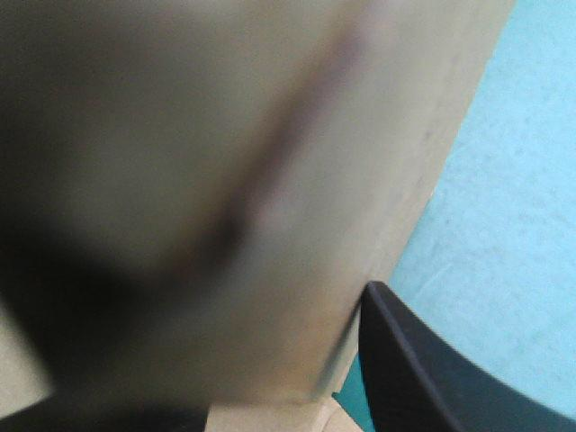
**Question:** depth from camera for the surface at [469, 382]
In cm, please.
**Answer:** Approximately 7.4 cm.

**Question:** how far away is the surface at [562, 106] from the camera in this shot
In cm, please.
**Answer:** The depth is 21.5 cm.

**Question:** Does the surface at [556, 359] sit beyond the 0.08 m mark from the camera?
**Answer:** yep

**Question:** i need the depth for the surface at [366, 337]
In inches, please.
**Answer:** About 4.3 in.

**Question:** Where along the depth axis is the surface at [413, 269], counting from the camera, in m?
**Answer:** Estimated at 0.201 m.

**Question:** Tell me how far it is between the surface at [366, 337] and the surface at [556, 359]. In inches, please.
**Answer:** My estimate is 4.7 in.

